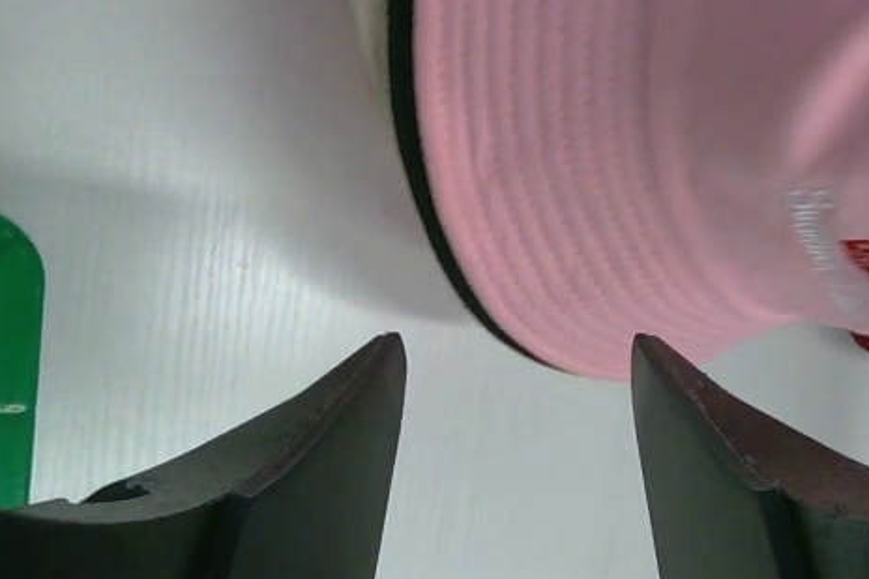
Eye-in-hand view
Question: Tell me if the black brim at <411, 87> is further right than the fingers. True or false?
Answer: False

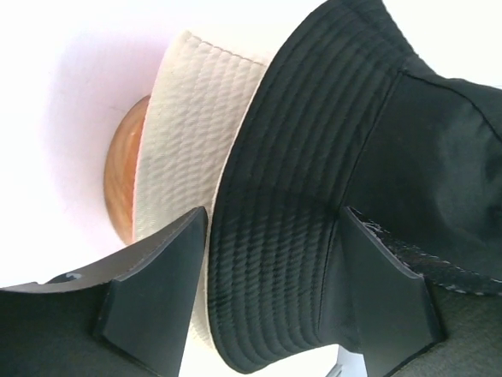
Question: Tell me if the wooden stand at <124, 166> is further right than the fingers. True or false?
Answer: False

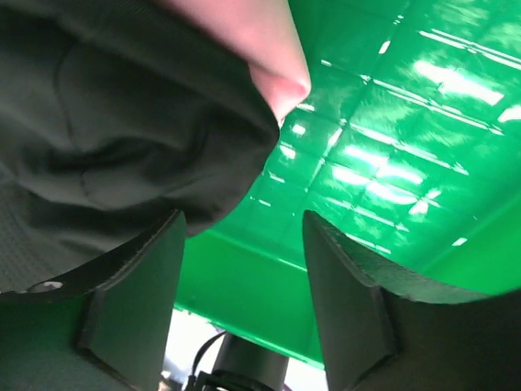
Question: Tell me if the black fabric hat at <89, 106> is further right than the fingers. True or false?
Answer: False

